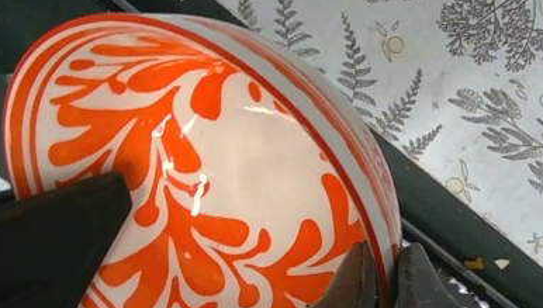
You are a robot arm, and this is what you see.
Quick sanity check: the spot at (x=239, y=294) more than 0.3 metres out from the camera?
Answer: No
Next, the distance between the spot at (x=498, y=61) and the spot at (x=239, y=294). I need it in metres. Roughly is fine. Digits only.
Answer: 0.16
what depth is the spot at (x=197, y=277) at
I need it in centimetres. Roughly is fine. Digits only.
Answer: 20
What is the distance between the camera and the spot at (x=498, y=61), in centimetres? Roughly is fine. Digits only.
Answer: 26
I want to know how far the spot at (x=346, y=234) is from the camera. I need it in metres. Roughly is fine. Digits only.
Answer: 0.18
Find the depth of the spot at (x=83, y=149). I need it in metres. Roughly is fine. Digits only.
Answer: 0.19
